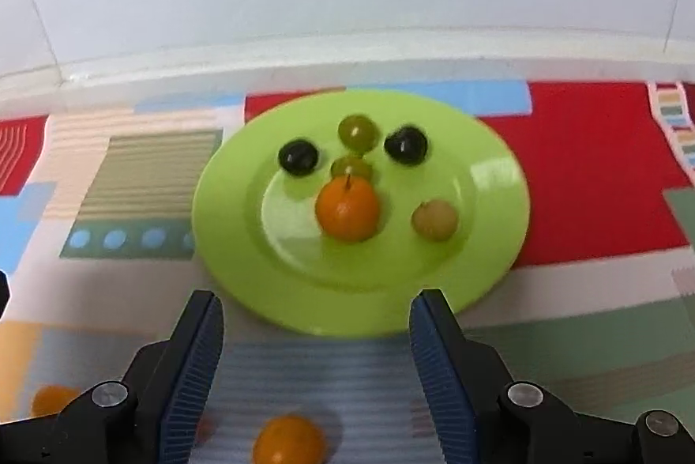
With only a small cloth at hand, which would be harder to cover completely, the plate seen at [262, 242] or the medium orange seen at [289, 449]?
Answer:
the plate
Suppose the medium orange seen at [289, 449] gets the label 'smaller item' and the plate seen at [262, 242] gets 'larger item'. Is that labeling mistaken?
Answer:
no
